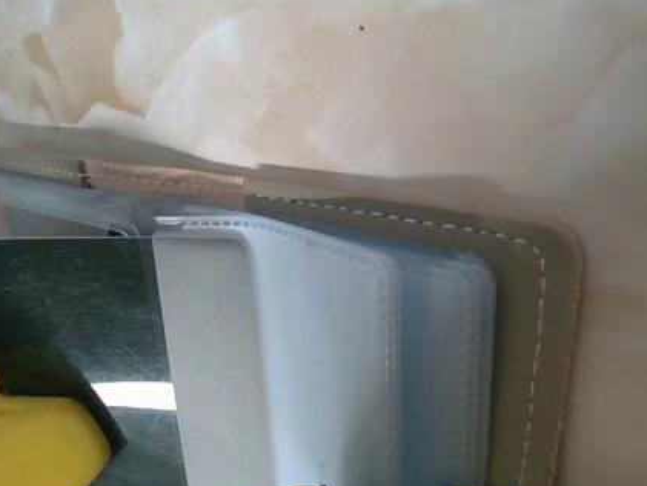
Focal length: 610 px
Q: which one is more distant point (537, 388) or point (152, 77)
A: Point (152, 77) lies farther out.
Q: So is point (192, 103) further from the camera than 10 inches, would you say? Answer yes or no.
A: No
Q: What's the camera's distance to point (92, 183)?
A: Estimated at 5.4 inches.
